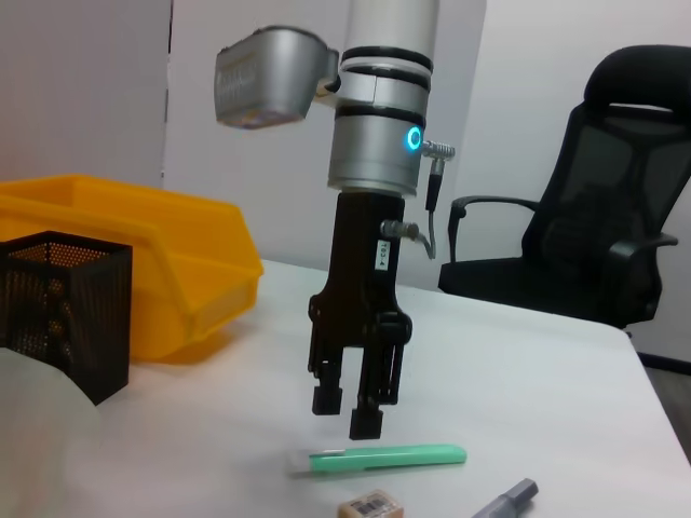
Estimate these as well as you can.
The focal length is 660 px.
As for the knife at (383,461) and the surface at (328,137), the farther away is the surface at (328,137).
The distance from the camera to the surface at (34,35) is 25 inches.
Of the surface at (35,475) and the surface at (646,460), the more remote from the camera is the surface at (646,460).
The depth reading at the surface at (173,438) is 17 inches.
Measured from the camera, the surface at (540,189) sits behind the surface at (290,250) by 58 inches.
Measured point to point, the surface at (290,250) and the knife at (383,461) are 20 inches apart.
